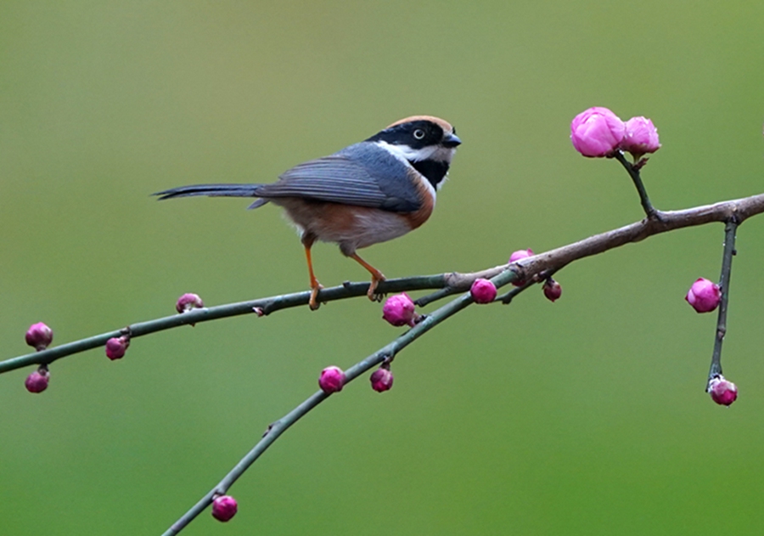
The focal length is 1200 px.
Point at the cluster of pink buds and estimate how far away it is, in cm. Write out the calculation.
Position in the image: (612, 134)
Edge pixels: (570, 129), (660, 142)
Size in the image = √((660 − 570)² + (142 − 129)²) = 91 px
Actual size ≈ 2.6 cm
Distance from the camera = focal length × actual size / size in the image = 1200 × 2.6 / 91 = 34.3 cm
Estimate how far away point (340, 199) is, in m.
0.466
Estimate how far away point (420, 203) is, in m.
0.479
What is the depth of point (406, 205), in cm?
47.6
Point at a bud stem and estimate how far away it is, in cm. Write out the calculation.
Position in the image: (724, 298)
Edge pixels: (707, 390), (733, 217)
Size in the image = √((733 − 707)² + (390 − 217)²) = 175 px
Actual size ≈ 5.1 cm
Distance from the camera = focal length × actual size / size in the image = 1200 × 5.1 / 175 = 35.0 cm
